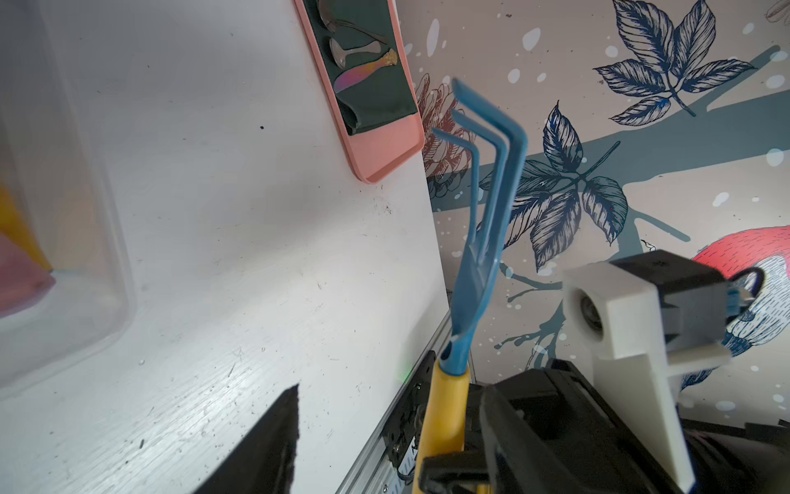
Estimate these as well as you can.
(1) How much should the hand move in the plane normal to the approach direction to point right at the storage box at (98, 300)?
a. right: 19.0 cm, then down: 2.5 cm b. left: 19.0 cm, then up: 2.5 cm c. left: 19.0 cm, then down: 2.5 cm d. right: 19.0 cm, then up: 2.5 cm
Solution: c.
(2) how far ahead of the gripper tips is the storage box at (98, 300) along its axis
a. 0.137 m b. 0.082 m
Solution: b.
